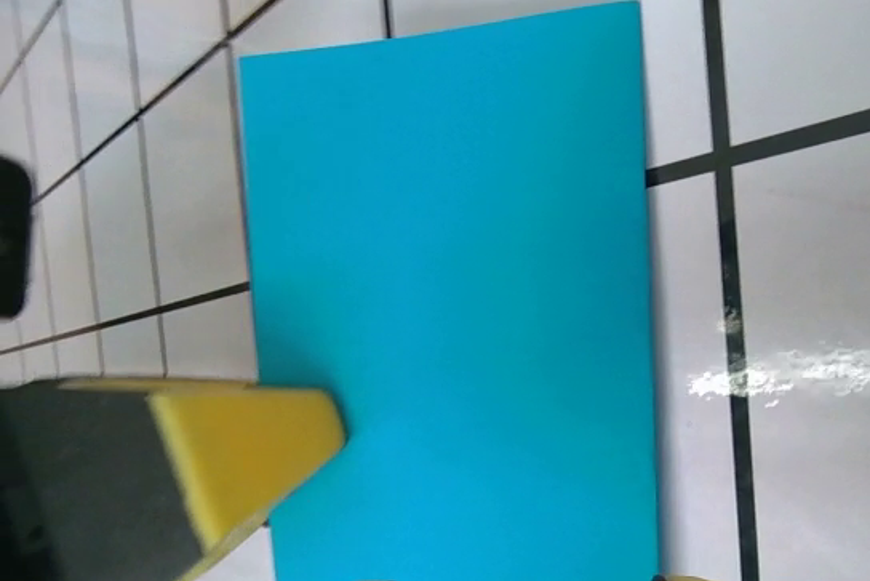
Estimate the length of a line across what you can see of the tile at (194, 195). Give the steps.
Actual span ≈ 9.4 cm
Opposite edges: (184, 82), (204, 289)
Apparent span = sqrt((204 - 184)^2 + (289 - 82)^2) = 208 px
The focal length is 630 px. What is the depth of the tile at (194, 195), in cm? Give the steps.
Distance = focal length * actual span / apparent span = 630 * 9.4 / 208 = 28.5 cm
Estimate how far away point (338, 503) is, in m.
0.16
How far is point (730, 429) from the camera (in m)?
0.13
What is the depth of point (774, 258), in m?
0.12
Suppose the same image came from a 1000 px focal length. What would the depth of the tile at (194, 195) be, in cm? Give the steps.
Distance = focal length * actual span / apparent span = 1000 * 9.4 / 208 = 45.2 cm
